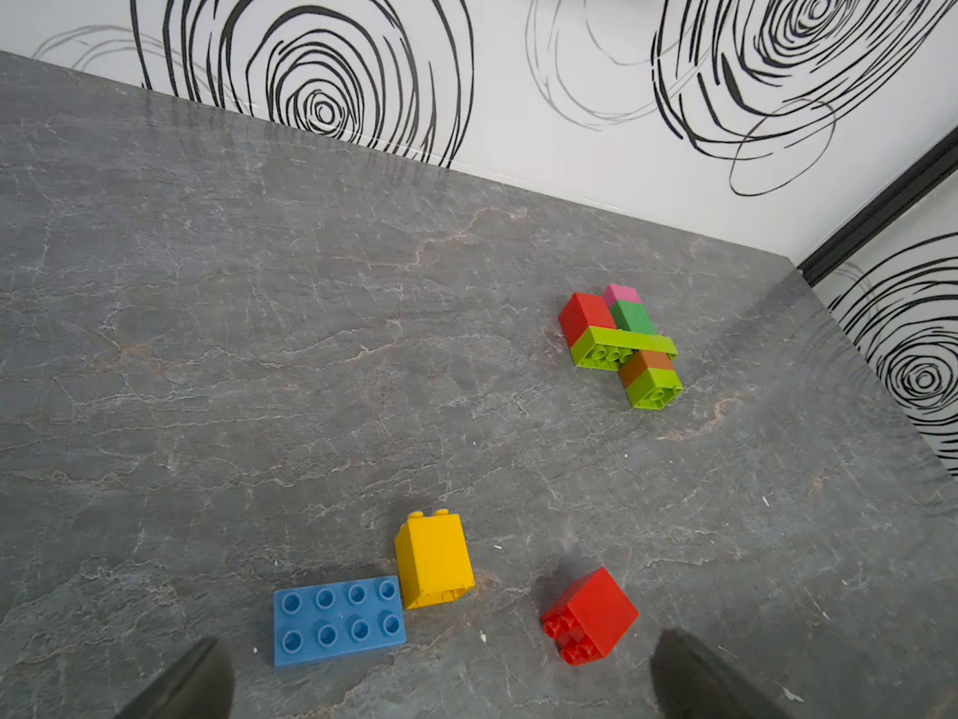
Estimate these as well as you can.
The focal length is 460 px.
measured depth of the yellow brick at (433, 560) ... 0.250 m
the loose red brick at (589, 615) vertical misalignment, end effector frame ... down: 0.132 m
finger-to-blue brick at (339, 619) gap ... 0.152 m
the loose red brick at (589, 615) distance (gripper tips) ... 0.199 m
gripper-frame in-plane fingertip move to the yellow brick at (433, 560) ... left: 0.002 m and down: 0.097 m
